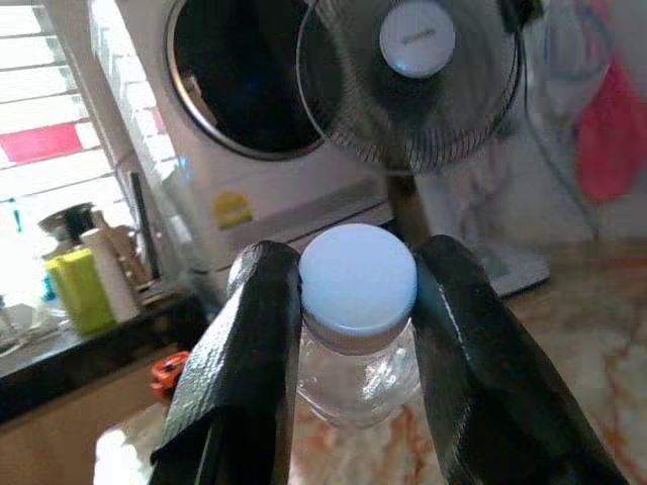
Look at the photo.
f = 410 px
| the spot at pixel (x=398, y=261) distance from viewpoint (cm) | 9 |
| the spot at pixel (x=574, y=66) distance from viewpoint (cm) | 72 |
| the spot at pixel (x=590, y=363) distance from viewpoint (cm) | 43 |
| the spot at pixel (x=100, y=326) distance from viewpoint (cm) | 103 |
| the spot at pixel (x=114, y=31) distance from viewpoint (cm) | 90 |
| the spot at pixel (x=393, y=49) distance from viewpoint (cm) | 54 |
